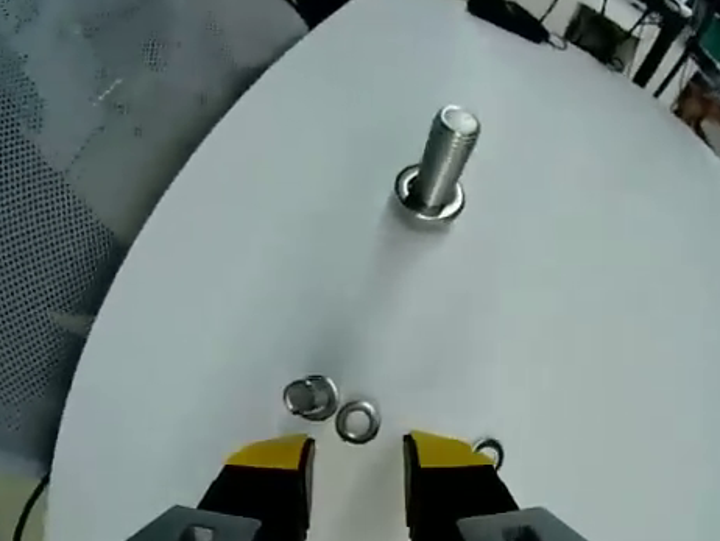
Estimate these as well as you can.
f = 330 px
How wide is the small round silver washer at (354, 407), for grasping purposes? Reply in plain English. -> Somewhere near 1.9 cm.
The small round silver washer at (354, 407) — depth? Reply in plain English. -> The depth is 14.0 cm.
